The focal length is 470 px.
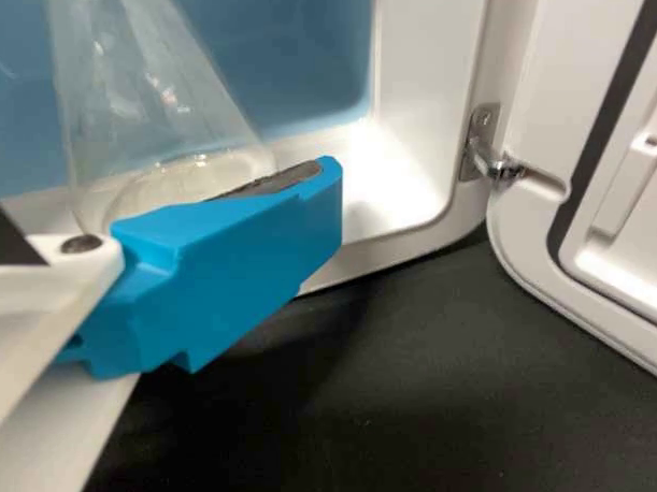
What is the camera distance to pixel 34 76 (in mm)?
289

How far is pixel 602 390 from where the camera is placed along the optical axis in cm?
17.6

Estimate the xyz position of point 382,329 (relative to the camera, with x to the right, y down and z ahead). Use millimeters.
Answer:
(23, 36, 199)

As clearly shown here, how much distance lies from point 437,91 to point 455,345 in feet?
0.330

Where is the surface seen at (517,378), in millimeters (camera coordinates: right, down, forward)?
(72, 51, 181)

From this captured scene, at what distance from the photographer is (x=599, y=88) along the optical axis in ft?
0.439

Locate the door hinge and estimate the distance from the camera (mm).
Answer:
(485, 160), 172 mm

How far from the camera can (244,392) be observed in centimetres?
18.4

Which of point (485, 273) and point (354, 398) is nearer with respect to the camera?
point (354, 398)

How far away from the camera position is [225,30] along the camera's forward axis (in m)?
0.304

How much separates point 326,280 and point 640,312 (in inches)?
4.59

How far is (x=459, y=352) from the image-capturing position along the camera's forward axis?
190 mm

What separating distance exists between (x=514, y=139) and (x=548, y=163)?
0.015 meters

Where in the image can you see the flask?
[151,95]

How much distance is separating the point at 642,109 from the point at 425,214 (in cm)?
8.7

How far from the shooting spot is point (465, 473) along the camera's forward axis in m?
0.160

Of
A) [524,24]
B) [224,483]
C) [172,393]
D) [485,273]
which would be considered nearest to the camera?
[524,24]

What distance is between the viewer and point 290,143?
0.241 meters

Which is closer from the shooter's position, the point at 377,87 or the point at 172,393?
the point at 172,393
